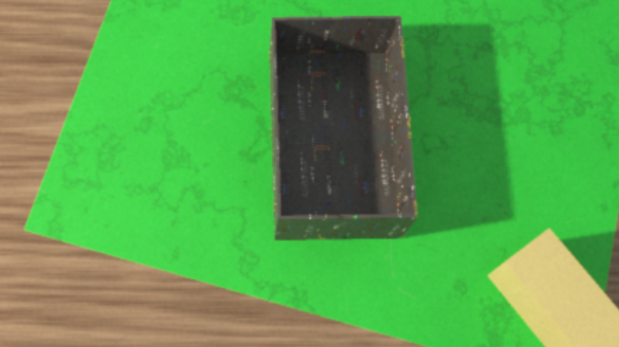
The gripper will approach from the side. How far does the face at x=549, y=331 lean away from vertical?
0°.

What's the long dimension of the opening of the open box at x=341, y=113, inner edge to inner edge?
135 mm.

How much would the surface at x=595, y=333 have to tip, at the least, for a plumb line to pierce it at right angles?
0°.

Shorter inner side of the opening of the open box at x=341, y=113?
83 mm.

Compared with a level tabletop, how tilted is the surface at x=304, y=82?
0°.

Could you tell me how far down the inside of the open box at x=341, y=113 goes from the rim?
54 mm.

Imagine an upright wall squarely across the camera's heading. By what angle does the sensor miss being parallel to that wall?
72°.

